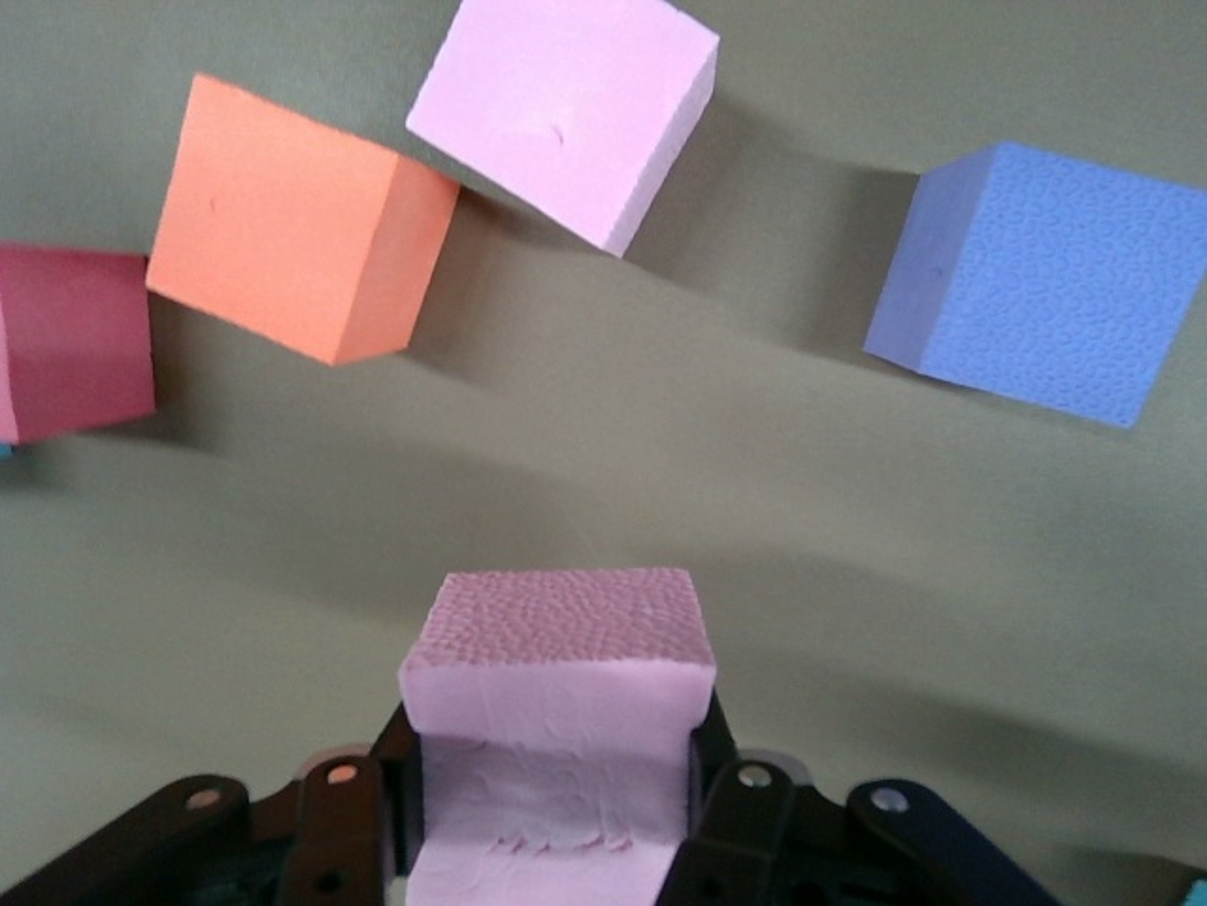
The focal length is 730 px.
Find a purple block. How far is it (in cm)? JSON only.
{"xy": [1049, 282], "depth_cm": 18.9}
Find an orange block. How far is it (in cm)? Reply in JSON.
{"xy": [295, 218], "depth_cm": 20.2}
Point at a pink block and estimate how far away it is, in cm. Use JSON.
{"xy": [555, 652], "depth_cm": 13.0}
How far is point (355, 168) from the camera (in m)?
0.20
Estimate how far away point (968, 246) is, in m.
0.19
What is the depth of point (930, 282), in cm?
20.6
